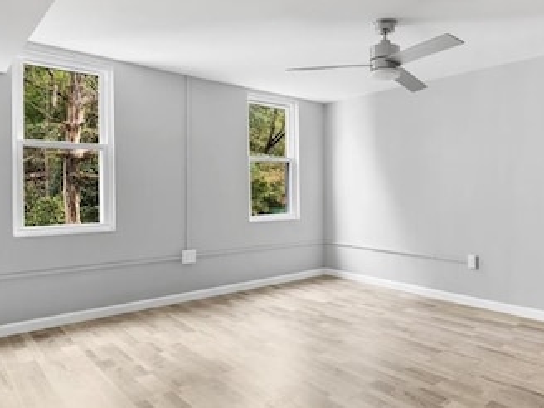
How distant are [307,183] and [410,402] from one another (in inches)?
155

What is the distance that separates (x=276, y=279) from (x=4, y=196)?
10.1 feet

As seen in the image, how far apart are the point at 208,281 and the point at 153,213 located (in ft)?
3.38

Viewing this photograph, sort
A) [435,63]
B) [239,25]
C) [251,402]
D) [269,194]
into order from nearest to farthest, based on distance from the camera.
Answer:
1. [251,402]
2. [239,25]
3. [435,63]
4. [269,194]

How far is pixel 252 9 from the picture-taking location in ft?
9.78

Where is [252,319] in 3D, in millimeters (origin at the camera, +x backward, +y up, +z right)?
(-4248, -1098, -149)

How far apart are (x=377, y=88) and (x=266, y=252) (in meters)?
2.53

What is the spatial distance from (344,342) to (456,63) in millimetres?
2901

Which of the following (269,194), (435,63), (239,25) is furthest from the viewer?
(269,194)

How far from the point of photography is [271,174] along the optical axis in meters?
5.92

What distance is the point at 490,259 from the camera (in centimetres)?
427

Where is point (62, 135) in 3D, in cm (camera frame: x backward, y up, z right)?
(-436, 66, -193)

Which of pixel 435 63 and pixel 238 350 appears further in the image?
pixel 435 63

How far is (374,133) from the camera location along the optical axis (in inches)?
218

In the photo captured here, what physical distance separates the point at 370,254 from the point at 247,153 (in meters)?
2.06

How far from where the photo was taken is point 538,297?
387cm

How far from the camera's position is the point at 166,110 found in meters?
4.81

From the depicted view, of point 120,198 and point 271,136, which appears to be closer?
point 120,198

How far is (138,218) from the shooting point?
4654mm

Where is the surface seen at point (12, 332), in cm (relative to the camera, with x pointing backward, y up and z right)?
(-404, -109, -216)

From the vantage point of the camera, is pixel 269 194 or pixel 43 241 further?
pixel 269 194

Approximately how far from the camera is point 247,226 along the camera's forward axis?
5.49m

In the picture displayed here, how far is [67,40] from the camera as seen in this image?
383 cm
